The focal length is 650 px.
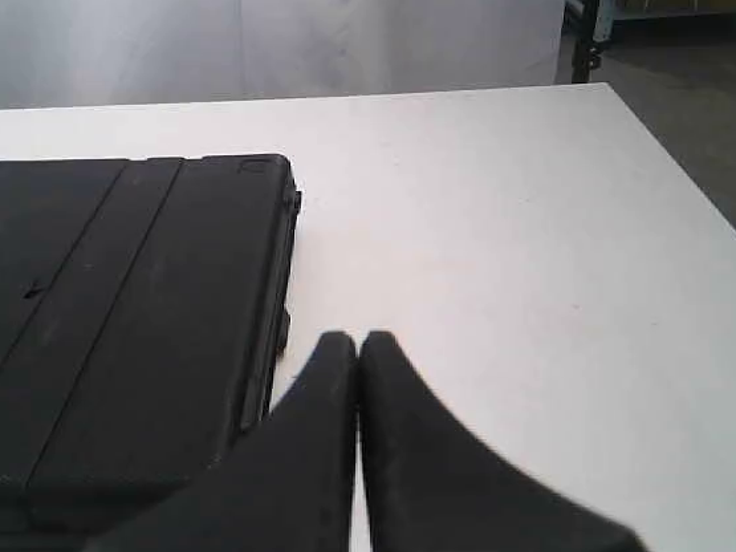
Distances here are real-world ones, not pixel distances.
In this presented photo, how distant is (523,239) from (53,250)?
1.005 ft

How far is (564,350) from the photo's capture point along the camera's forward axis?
0.38 m

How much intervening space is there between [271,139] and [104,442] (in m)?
0.39

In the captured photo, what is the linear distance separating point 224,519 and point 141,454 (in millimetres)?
213

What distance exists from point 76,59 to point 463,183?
55.7cm

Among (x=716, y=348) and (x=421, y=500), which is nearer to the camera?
(x=421, y=500)

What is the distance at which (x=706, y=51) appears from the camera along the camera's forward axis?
2.75m

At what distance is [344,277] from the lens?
1.433 ft

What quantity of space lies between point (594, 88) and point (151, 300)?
0.54 m

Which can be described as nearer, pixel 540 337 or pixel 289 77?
pixel 540 337

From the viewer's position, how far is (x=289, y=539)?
56 millimetres

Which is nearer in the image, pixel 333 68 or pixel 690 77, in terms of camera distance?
pixel 333 68

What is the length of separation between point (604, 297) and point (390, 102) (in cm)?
33.7

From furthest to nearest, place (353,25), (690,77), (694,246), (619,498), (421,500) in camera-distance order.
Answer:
(690,77) > (353,25) > (694,246) > (619,498) > (421,500)

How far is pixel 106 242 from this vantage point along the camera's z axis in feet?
1.20

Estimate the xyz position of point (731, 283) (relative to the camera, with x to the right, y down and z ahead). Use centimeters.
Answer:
(23.2, 0.4, 43.1)

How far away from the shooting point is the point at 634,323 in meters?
0.40

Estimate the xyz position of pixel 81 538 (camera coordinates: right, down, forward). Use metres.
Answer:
(-0.110, 0.100, 0.256)

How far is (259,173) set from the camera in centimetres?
43.3

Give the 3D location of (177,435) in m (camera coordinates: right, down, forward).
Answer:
(-0.076, 0.063, 0.262)

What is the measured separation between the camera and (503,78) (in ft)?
2.79

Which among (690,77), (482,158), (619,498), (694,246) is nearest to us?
(619,498)

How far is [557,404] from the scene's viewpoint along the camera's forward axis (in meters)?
0.35
